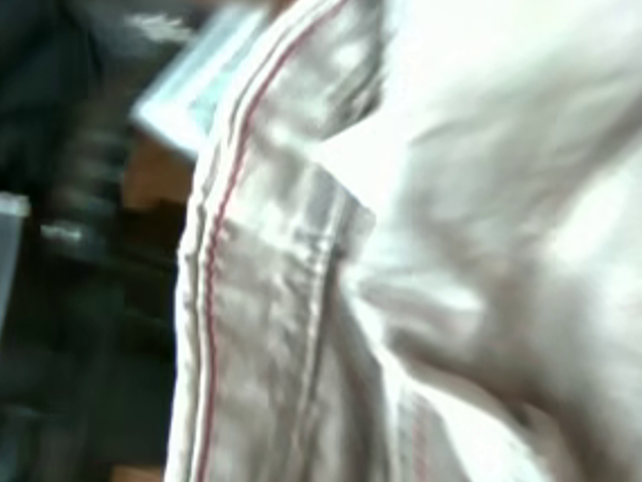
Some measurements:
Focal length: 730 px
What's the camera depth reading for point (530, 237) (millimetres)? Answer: 238 mm.
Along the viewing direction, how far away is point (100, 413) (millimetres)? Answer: 186 mm.
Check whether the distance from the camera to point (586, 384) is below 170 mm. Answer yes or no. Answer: No.
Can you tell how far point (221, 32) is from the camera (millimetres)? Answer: 184 mm.
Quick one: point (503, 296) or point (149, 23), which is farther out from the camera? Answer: Point (503, 296).
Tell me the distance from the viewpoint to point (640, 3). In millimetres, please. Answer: 217 mm.
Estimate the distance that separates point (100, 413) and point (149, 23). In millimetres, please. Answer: 96 mm.
